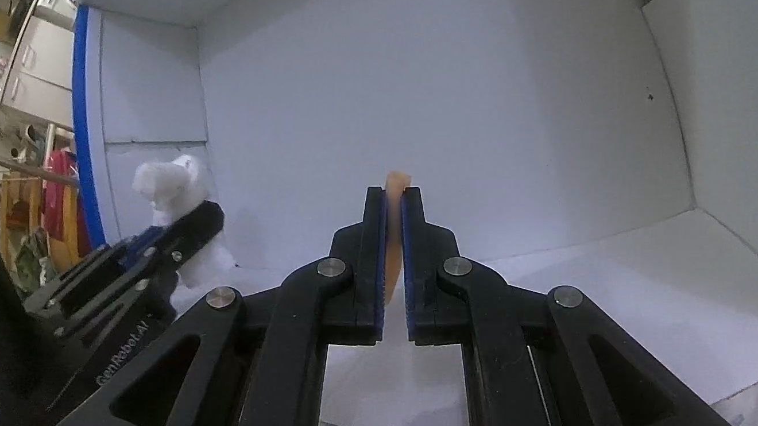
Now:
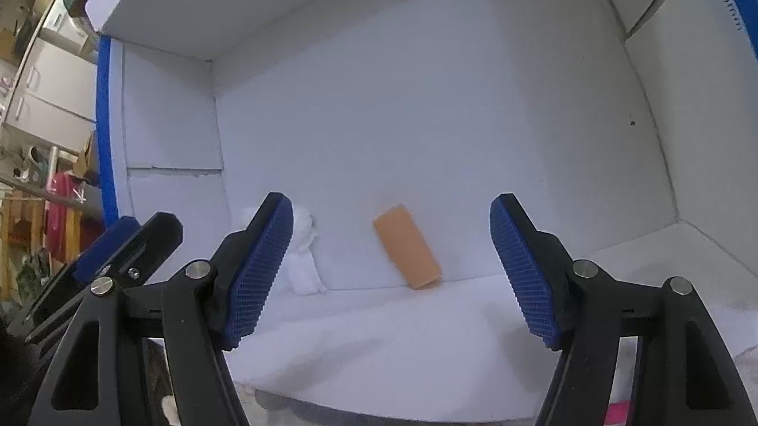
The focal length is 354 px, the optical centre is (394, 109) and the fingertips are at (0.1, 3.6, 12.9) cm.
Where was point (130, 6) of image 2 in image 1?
out of view
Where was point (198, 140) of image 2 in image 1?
[181, 112]
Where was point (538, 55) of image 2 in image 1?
[547, 19]
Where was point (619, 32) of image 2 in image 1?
out of view
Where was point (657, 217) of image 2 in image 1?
[670, 204]
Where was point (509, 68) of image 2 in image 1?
[514, 32]
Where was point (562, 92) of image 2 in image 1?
[573, 61]
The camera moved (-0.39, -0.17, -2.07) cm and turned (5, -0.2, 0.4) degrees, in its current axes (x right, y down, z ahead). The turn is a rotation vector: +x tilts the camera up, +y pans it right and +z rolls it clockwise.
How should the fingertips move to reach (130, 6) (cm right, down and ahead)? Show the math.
Same point in image 1: out of view, so can't triangulate
Estimated depth: about 19.3 cm
Right of the camera: about -18.9 cm
Down from the camera: about -7.3 cm
From the fingertips = (right, down, depth) - fingertips = (-18.9, -7.3, 19.3) - (0.1, 3.6, 12.9) = (-19.0, -10.9, 6.4) cm
Would closing now pinch that exact spot? no
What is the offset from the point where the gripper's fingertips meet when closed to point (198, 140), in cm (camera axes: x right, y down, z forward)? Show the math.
Same point in image 1: (181, 112)
Lens distortion: too large to triangulate
Estimated depth: about 27.3 cm
Right of the camera: about -17.0 cm
Down from the camera: about 2.8 cm
From the fingertips = (right, down, depth) - fingertips = (-17.0, 2.8, 27.3) - (0.1, 3.6, 12.9) = (-17.1, -0.8, 14.4) cm
Would closing now pinch that exact spot? no
